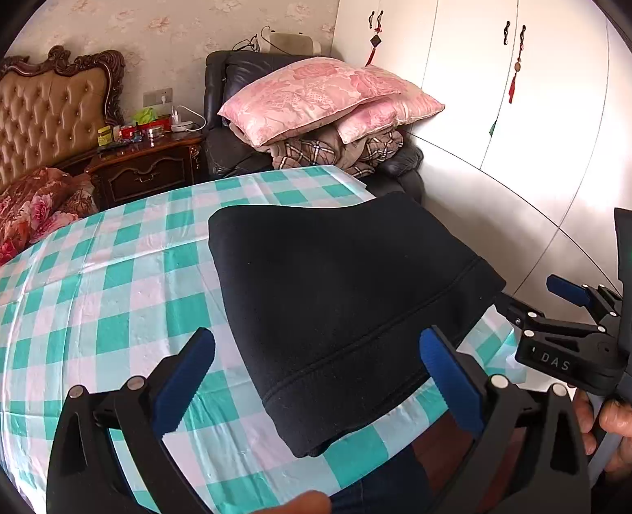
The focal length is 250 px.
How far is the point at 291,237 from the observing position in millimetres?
333

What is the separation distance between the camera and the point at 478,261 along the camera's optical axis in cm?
31.9

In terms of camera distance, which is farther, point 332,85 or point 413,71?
point 413,71

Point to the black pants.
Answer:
(344, 301)

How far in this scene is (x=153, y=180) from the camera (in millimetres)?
823

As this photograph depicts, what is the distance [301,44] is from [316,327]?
5.268 feet

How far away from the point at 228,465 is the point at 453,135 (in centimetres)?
131.6

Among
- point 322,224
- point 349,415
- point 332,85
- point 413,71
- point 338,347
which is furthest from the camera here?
point 413,71

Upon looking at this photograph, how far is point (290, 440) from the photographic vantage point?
0.159 m

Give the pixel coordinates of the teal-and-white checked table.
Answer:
(100, 301)

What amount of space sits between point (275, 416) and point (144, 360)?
0.162 m

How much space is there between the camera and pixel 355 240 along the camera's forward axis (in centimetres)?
32.9

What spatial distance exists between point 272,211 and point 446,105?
1.090 metres

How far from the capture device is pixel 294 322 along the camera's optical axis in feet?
0.769

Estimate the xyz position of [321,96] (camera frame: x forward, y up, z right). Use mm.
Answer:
(713, 534, 15)

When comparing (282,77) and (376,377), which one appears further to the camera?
(282,77)

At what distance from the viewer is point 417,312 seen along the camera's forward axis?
0.253 metres

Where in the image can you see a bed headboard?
(47, 110)

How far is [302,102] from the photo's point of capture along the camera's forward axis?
71.5 centimetres

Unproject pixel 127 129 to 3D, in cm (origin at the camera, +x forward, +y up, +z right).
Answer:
(81.5, 60.7, -89.6)
